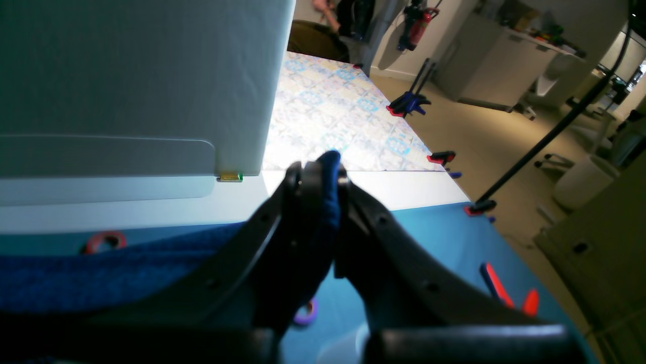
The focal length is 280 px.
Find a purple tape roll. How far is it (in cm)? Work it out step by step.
Position in the image: (306, 319)
Edge pixels: (298, 324), (317, 305)
Apparent span = √((317 - 298)² + (324 - 305)²) = 27 px
Physical span ≈ 4.3 cm
Depth = focal length × physical span / apparent span = 280 × 4.3 / 27 = 44.6 cm
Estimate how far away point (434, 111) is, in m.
2.626
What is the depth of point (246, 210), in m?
0.557
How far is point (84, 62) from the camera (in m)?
0.375
